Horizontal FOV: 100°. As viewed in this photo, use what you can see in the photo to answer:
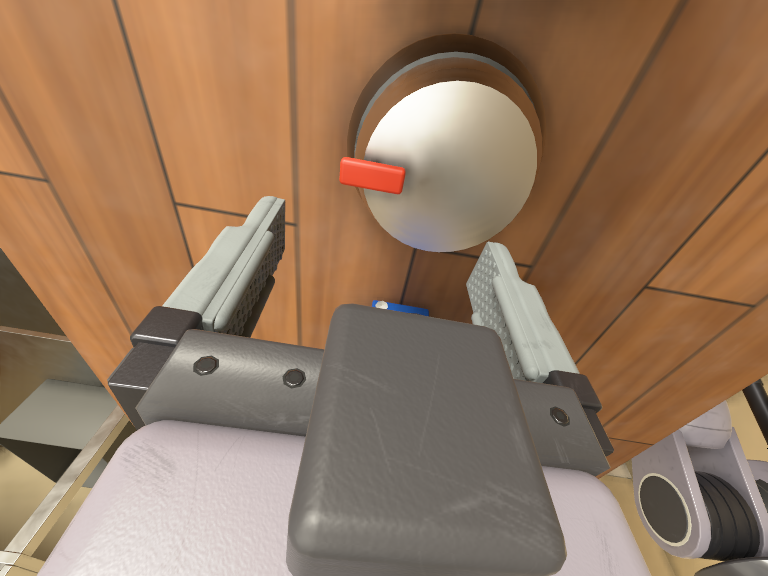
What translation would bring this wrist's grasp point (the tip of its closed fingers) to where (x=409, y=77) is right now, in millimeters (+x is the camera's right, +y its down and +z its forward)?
(11, -72, -16)

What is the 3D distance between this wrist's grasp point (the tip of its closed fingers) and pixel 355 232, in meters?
0.085

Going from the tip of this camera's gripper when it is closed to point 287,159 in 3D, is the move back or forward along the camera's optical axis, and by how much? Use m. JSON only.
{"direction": "forward", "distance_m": 0.049}

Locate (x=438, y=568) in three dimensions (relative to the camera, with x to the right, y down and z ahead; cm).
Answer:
(0.6, 3.0, 3.4)

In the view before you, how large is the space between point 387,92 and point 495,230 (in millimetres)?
87

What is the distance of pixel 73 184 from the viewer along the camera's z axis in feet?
0.757

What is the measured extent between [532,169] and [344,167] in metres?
0.088

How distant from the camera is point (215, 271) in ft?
0.323

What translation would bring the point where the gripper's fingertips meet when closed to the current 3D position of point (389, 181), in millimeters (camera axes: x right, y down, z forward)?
(3, -28, -10)

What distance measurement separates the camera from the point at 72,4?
6.47 inches

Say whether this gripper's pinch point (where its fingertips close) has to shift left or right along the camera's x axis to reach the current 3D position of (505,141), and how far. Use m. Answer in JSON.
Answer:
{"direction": "right", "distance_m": 0.054}

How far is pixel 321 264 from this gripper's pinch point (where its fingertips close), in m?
0.114

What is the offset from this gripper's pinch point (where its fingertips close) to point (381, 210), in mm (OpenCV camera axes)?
(-1, -20, 14)

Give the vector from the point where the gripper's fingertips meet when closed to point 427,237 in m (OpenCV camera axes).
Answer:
(0.024, -0.007, 0.021)

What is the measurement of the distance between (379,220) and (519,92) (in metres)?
0.086

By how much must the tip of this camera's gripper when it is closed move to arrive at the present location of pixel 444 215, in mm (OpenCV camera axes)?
(31, -17, 10)

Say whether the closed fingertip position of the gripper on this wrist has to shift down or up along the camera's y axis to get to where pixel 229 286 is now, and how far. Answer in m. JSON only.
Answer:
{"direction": "down", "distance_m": 0.021}

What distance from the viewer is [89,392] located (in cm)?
108.6

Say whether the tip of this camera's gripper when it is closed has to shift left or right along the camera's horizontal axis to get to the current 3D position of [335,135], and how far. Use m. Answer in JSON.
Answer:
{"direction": "left", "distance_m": 0.029}

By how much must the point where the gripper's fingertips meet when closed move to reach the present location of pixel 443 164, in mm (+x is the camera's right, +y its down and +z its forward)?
(28, -37, -7)
